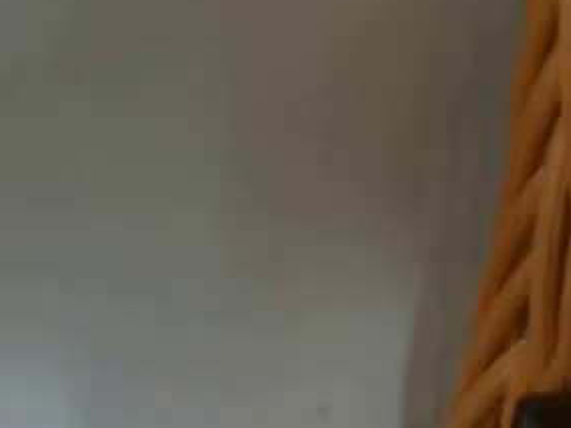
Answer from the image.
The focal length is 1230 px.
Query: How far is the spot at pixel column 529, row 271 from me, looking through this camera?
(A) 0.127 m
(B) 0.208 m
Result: (A)
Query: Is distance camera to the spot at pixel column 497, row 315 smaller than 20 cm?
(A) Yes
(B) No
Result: (A)
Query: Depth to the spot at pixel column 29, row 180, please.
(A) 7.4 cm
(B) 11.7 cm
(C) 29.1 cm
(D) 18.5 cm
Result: (B)
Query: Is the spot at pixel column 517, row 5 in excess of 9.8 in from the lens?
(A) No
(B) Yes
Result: (A)
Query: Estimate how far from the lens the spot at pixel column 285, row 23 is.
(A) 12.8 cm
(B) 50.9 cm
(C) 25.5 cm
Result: (A)
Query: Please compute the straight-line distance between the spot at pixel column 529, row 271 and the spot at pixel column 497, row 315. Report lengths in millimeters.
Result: 8 mm
